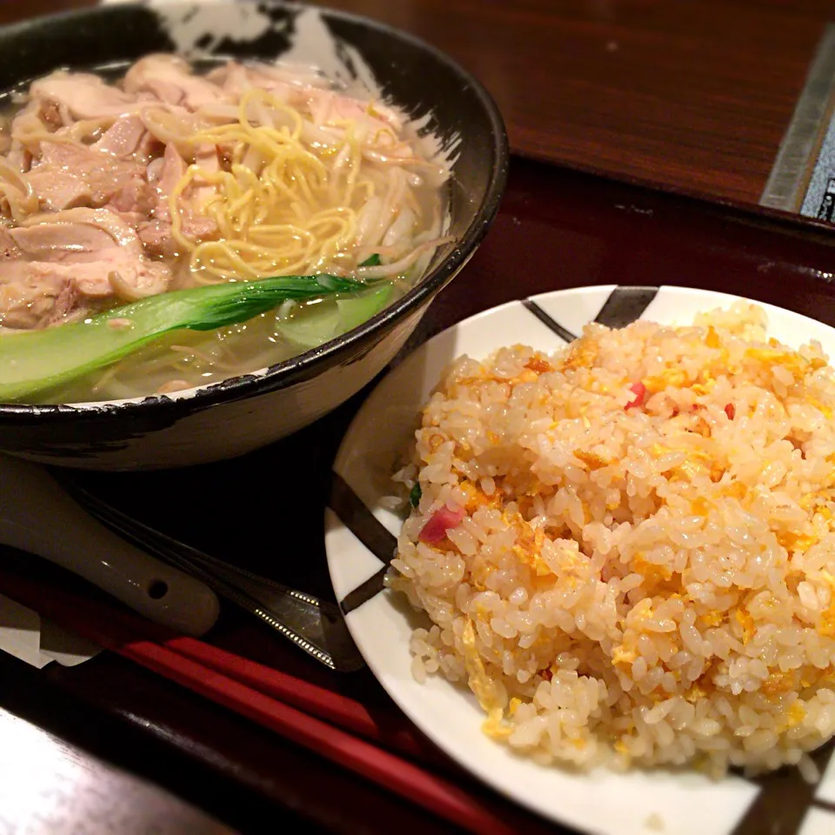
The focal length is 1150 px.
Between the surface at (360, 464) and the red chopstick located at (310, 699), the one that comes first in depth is the red chopstick located at (310, 699).
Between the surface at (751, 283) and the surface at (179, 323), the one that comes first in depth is the surface at (179, 323).
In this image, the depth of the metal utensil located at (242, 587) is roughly 39.4 centimeters.
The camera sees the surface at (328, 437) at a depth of 44.5 centimeters.
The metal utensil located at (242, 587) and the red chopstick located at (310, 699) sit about 5.1 centimeters from each other.
